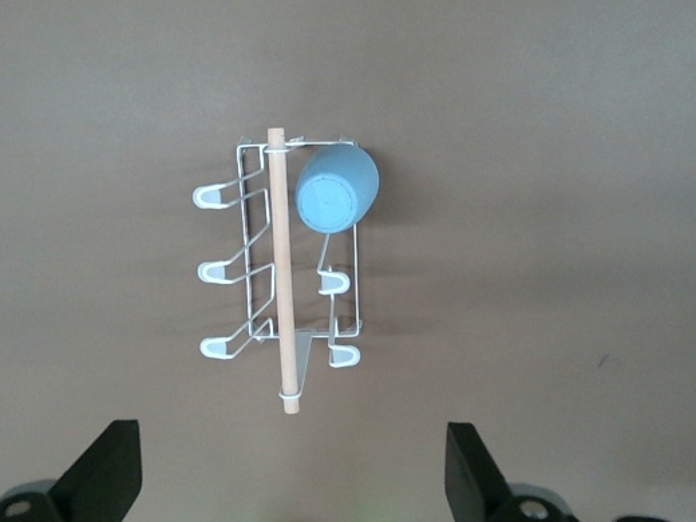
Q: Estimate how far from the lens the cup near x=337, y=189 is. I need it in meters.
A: Roughly 0.433 meters.
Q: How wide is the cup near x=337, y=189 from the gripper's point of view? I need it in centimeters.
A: Roughly 6.7 centimeters.
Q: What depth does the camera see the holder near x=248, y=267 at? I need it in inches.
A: Roughly 24.3 inches.
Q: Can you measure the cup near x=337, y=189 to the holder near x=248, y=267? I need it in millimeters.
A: Roughly 221 millimeters.
